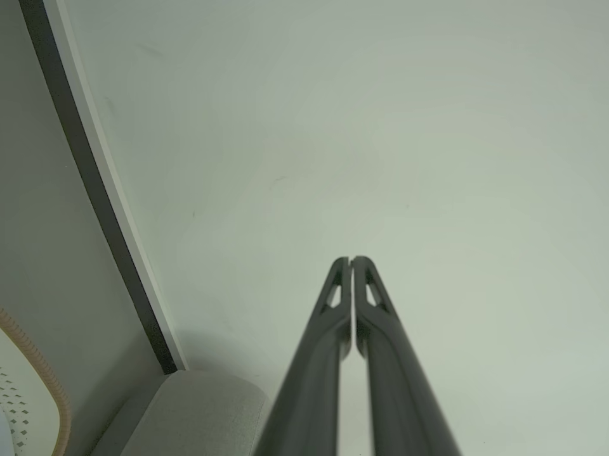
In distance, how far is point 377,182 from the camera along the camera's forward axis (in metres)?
0.560

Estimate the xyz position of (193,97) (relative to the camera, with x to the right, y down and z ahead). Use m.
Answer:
(-0.180, -0.215, 0.540)

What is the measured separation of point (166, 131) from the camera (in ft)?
1.880

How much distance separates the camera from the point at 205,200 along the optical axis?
0.623 metres

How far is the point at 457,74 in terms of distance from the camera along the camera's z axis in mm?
465

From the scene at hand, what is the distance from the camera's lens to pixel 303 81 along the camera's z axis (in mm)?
504

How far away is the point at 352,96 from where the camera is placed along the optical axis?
50.2cm

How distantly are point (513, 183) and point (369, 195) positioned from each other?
0.867 feet

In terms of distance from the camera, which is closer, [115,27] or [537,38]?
[537,38]

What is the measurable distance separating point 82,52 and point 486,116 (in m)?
0.659

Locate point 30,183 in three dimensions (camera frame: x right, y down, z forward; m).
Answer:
(-0.430, -0.069, 0.529)

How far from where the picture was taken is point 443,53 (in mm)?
456

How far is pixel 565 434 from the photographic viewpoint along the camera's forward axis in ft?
2.620

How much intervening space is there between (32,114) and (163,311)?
17.84 inches

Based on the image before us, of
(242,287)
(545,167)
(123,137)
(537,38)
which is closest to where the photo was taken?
(537,38)

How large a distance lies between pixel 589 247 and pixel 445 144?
38.5cm

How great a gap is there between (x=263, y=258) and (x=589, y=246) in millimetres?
672

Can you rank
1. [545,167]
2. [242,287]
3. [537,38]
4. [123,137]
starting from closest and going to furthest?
[537,38] < [545,167] < [123,137] < [242,287]

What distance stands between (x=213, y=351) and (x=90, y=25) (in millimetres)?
707

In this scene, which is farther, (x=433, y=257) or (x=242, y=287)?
(x=242, y=287)

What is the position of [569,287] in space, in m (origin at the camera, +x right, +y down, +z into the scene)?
(0.580, 0.131, 0.601)

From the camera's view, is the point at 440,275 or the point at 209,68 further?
the point at 440,275

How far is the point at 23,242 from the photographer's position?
51.8 centimetres
